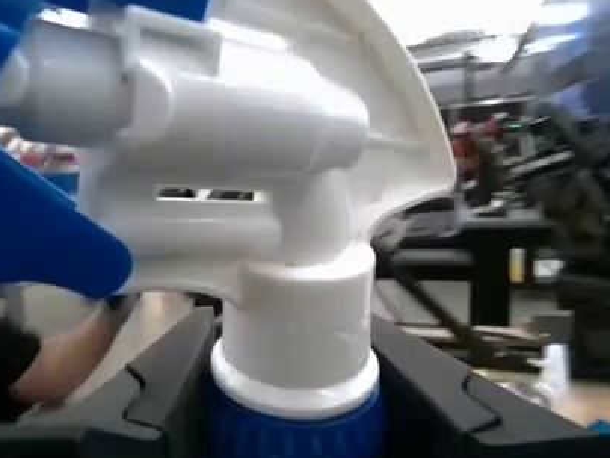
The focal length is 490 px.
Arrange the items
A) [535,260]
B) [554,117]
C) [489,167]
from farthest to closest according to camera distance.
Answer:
[535,260] > [489,167] > [554,117]

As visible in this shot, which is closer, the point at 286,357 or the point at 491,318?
the point at 286,357

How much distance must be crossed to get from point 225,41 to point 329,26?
0.063 ft

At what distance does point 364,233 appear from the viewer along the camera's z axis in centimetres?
8.4

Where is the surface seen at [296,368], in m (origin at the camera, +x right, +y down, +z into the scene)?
(-0.001, 0.021, 0.075)

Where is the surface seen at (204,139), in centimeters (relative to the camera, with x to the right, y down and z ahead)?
(-1.2, -1.1, 6.0)

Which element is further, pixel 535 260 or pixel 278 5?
pixel 535 260

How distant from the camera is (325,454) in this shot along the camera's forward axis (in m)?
0.075

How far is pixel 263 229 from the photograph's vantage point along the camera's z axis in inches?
2.81

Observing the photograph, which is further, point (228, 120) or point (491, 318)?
point (491, 318)

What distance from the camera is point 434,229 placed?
1477 mm

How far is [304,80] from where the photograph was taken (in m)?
0.069

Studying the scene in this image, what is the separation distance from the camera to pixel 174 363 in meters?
0.074

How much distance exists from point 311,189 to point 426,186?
0.096 feet

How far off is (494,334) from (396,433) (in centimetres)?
88.5

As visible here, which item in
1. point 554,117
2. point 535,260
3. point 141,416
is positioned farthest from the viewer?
point 535,260

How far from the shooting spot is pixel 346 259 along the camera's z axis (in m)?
0.077

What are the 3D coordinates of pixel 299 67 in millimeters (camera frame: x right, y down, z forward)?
(-1, -23, 71)

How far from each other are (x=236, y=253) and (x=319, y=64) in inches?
1.29

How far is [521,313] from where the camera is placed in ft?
4.050

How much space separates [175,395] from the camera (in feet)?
0.212

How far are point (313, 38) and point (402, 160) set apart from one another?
26 millimetres

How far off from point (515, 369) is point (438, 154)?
0.753 metres
